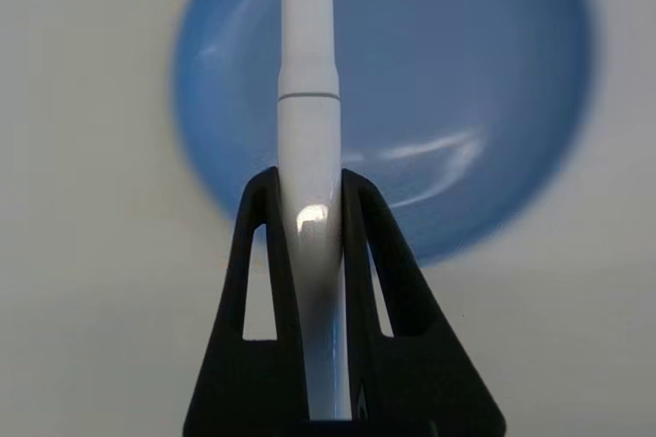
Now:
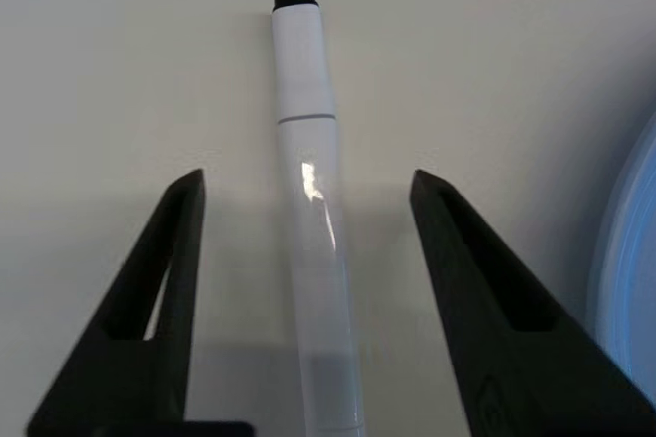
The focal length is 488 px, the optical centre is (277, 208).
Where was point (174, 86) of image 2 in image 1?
[31, 43]
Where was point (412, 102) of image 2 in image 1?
[128, 25]
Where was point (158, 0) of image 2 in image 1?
[22, 6]
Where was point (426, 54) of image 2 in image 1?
[133, 1]
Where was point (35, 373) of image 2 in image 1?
out of view
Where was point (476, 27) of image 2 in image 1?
out of view
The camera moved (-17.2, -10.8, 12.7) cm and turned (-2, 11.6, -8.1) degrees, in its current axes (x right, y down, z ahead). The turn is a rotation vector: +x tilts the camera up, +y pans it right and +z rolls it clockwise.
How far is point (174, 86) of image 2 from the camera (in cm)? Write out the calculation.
Same point in image 1: (31, 43)
Lens distortion: small
With the camera's turn undone = (31, 43) rotated by (2, -11.6, 8.1) degrees = (-81, -46)
Disparity in x = -81 - 174 = -255 px
Pixels from centre = -81 - 277 = -358 px
Depth = (focal length × move right - pixels from centre × move ahead) / disparity = (488 × (-17.2) - (-358) × 12.7) / (-255) = (-8393.6 - (-4546.6)) / (-255) = -3847 / (-255) = 15.1 cm
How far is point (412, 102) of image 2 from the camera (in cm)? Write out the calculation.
Same point in image 1: (128, 25)
Lens distortion: small
With the camera's turn undone = (128, 25) rotated by (2, -11.6, 8.1) degrees = (41, -40)
Disparity in x = 41 - 412 = -371 px
Pixels from centre = 41 - 277 = -236 px
Depth = (focal length × move right - pixels from centre × move ahead) / disparity = (488 × (-17.2) - (-236) × 12.7) / (-371) = (-8393.6 - (-2997.2)) / (-371) = -5396.4 / (-371) = 14.5 cm
